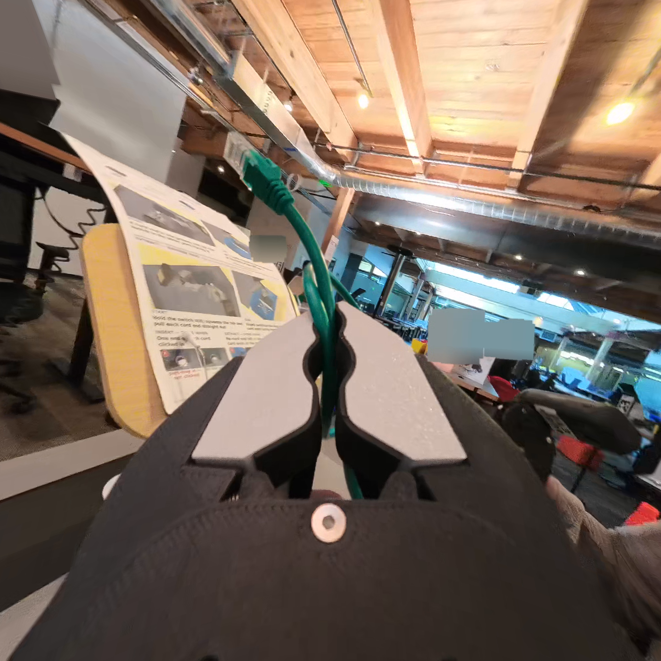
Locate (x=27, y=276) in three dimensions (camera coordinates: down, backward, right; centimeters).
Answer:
(-58.4, -300.4, -328.4)

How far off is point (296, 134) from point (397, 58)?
5.362 ft

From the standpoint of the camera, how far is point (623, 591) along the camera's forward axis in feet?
1.25

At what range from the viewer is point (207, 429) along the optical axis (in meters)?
0.07

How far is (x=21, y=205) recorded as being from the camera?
133.8cm

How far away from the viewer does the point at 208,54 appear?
259.3 centimetres

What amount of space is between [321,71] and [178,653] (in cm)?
460.1

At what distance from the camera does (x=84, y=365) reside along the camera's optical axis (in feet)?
5.45

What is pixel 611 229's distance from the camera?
3.07 metres

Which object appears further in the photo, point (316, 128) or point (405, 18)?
point (316, 128)

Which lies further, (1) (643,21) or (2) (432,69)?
(2) (432,69)

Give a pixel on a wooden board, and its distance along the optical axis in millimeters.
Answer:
[107, 322], 249 millimeters

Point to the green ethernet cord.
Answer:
(323, 303)

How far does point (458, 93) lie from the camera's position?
9.781ft

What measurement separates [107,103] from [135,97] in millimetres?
360

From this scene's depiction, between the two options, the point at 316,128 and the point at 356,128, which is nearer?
the point at 356,128

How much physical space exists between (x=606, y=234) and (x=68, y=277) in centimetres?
653.7

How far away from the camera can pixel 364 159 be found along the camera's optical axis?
184.02 inches

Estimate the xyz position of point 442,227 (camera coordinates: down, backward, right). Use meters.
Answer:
(-1.636, -4.401, 1.784)
